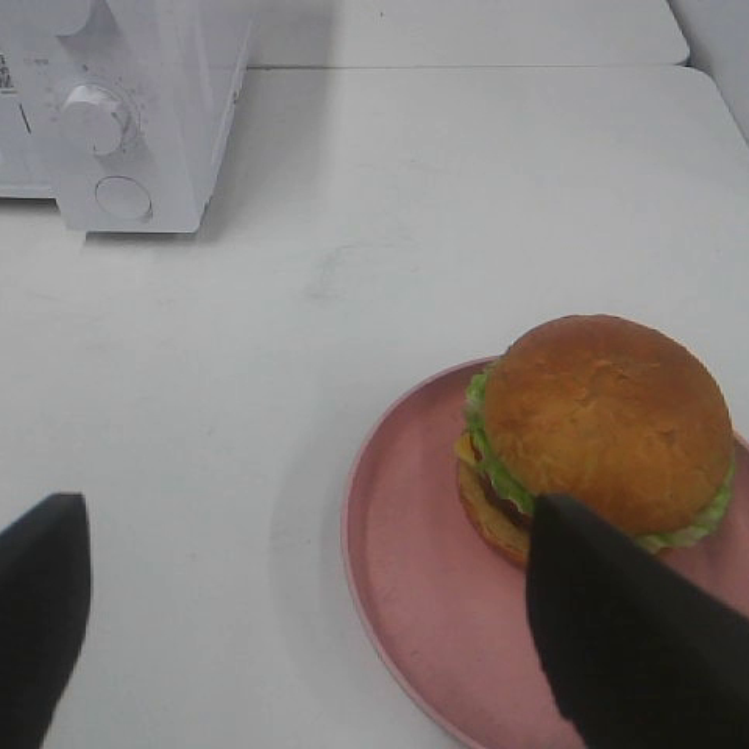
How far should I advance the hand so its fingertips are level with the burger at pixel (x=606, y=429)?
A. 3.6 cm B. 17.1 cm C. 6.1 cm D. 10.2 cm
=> B
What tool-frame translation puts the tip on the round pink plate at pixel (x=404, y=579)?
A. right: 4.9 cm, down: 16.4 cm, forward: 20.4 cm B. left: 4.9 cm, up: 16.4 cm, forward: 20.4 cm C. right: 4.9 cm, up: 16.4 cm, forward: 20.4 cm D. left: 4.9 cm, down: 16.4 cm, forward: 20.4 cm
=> A
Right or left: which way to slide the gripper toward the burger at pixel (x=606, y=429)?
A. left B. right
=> B
